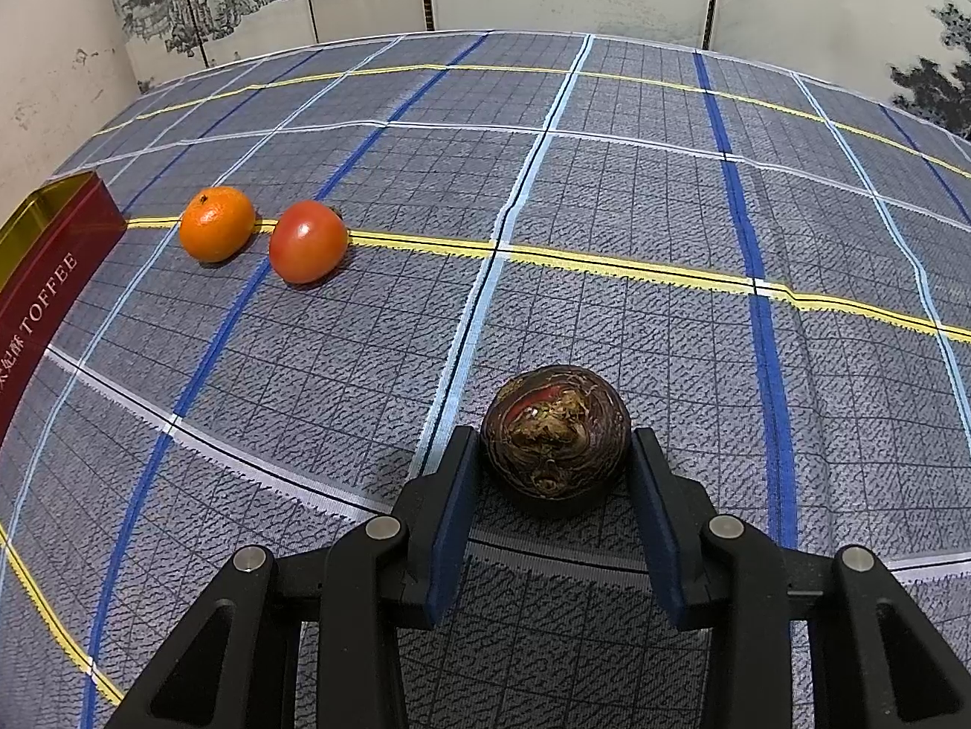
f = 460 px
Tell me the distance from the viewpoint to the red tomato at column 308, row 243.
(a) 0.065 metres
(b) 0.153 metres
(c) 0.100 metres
b
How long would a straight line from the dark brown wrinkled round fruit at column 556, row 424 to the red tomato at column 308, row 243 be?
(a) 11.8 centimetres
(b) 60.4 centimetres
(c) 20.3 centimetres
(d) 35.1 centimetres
a
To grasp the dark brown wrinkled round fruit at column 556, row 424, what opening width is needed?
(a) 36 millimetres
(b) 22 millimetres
a
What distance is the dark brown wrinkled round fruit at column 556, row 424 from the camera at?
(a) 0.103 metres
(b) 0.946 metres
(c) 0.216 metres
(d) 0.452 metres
a
